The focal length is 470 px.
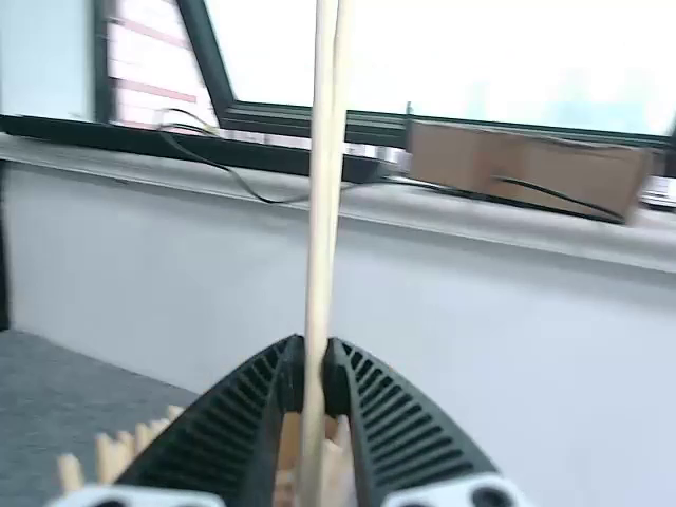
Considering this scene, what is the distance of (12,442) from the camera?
42.2 cm

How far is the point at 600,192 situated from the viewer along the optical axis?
13.57 inches

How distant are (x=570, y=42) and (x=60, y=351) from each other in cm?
72.4

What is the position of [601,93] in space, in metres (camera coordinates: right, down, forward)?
(0.313, -0.199, 0.594)

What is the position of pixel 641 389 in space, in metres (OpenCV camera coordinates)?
(0.228, 0.106, 0.373)

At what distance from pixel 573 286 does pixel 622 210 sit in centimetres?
7.0

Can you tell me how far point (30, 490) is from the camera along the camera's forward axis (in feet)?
1.223

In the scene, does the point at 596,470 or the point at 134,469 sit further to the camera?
the point at 596,470

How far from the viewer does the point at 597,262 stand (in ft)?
1.209

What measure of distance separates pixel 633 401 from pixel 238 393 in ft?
1.253

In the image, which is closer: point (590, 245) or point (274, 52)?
point (590, 245)

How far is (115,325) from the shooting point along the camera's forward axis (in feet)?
1.862

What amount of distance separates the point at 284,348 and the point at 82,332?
56.8 centimetres

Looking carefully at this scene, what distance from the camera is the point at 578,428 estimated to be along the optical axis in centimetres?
39.5

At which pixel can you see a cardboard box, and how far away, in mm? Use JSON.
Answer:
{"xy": [523, 170], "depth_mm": 361}

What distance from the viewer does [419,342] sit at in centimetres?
43.4

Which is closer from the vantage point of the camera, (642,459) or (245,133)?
(642,459)

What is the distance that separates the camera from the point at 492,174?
14.61 inches
